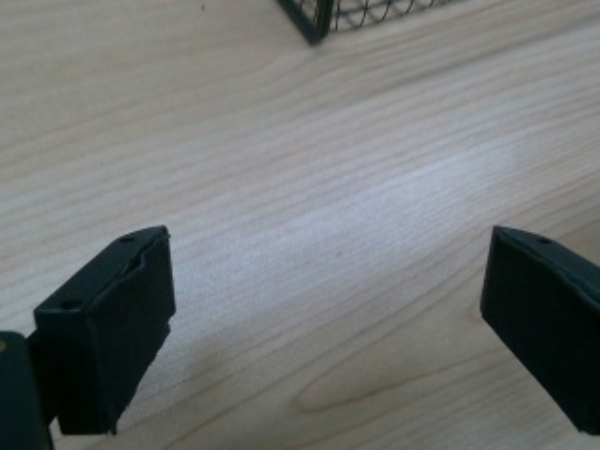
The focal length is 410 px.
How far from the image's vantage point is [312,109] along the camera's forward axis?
16.5cm

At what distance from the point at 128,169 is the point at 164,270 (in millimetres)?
72

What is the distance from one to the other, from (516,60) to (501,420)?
0.155m

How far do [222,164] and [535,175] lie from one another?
118 millimetres

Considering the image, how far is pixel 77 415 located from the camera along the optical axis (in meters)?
0.070

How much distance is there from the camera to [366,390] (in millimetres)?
115

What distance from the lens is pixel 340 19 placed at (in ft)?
0.638

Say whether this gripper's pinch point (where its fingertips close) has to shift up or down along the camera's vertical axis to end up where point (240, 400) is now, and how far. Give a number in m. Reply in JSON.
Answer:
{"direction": "down", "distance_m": 0.041}

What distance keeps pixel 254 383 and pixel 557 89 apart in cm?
17.5

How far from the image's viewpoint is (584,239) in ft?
0.469

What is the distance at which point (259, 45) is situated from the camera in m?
0.183

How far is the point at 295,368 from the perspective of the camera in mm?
117

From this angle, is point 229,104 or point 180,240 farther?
point 229,104

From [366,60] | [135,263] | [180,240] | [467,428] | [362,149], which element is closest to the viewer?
[135,263]

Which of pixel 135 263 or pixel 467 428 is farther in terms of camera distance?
pixel 467 428

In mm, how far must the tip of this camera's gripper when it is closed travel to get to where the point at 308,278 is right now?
19

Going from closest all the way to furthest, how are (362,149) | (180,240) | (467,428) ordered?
(467,428)
(180,240)
(362,149)

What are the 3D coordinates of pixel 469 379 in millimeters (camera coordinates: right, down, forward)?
(49, 45, 118)

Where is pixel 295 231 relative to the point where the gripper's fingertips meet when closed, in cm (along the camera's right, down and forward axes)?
(-0.8, -0.5, 2.4)

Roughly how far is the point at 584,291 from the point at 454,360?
0.060m

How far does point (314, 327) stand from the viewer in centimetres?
12.3

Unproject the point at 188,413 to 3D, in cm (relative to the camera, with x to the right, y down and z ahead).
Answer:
(-3.0, 5.1, 11.0)

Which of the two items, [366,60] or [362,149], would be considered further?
[366,60]

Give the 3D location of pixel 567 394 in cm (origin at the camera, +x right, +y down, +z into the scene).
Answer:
(4.7, 3.0, 7.2)

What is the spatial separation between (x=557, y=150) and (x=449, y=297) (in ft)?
0.268

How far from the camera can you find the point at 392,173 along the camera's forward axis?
152 millimetres

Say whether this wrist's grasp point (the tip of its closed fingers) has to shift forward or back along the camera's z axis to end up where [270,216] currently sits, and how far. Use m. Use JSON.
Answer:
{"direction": "forward", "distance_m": 0.027}
